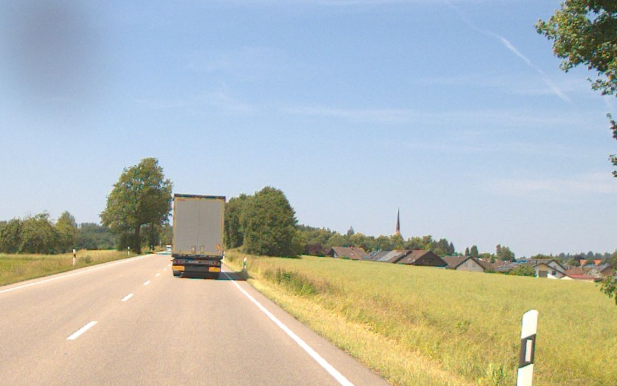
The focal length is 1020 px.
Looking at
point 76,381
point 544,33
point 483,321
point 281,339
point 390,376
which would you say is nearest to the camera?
point 76,381

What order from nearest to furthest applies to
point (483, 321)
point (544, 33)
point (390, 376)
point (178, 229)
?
point (390, 376) < point (544, 33) < point (483, 321) < point (178, 229)

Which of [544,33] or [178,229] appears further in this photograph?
[178,229]

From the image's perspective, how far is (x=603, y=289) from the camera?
1304 cm

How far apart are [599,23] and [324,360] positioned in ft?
18.7

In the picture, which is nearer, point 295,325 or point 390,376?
point 390,376

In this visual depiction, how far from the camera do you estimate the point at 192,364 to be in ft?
43.4

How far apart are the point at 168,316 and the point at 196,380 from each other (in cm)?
1070

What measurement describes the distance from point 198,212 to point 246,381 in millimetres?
37919

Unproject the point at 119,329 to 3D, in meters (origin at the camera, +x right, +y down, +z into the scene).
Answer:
(-3.46, 2.38, 18.36)

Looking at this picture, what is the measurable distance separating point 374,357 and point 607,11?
5412mm

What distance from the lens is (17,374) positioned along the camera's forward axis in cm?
1184

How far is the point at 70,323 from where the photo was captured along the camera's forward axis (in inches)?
776

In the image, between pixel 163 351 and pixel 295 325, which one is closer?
pixel 163 351

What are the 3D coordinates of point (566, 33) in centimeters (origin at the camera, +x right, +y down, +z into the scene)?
(347, -205, 1420)

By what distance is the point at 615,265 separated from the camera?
13593 millimetres

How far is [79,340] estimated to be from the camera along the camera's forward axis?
16219mm

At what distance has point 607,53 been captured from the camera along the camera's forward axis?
45.2 ft

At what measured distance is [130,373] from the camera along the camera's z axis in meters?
12.1

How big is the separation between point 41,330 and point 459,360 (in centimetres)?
725

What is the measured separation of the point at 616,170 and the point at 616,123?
0.63m

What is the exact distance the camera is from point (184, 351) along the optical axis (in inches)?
589

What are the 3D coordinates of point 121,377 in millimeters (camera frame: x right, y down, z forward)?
(-2201, 2070, 11803)
